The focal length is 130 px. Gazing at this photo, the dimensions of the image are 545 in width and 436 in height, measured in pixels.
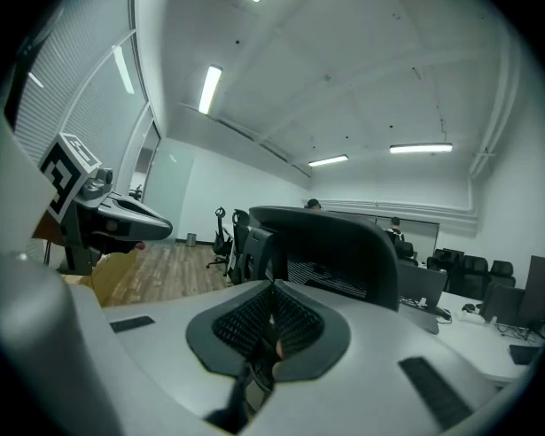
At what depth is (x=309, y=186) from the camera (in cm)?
563.0

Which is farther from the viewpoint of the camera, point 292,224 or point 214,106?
point 214,106

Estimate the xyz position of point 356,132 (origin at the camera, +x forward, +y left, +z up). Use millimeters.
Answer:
(2514, -1980, 2020)

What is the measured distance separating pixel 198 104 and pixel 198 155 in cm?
139.0

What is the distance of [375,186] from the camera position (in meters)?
3.27

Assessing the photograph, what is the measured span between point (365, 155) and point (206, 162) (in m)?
4.47

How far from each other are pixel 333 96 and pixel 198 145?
333.7cm

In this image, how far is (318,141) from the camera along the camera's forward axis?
3.37m

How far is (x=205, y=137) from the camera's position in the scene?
314.7 centimetres

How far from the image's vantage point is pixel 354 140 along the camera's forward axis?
2811 mm

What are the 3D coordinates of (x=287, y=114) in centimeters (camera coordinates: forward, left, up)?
(257.5, -33.1, 234.1)

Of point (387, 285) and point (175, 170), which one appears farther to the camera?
point (175, 170)

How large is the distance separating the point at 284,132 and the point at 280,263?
161.09 inches

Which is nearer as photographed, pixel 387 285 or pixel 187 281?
pixel 387 285

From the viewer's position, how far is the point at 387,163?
2910 mm

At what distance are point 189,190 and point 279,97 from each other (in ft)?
9.94

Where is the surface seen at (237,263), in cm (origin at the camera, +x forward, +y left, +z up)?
(141.8, 39.2, -50.5)

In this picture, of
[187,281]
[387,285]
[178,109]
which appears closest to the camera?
[387,285]

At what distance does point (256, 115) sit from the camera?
9.633 ft

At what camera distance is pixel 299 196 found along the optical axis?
211.51 inches

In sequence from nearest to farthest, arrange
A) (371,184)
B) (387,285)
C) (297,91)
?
(387,285), (297,91), (371,184)

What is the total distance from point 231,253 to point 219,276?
556 millimetres

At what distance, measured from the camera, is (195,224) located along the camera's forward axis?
10.602ft
